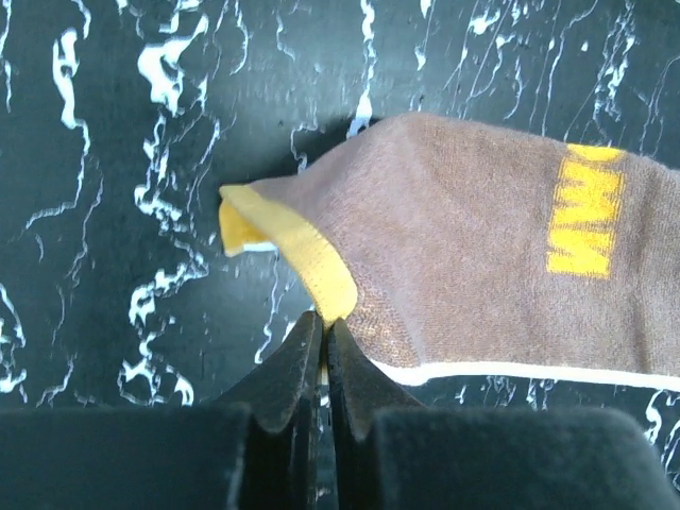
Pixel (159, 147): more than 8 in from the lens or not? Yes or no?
Yes.
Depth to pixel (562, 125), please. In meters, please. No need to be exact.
0.34 m.
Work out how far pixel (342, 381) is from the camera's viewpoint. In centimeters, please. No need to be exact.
9 cm.
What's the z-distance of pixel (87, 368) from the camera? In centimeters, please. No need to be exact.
31 cm.
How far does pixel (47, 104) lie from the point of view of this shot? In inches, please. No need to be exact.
10 in.
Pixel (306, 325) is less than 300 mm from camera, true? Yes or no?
Yes.
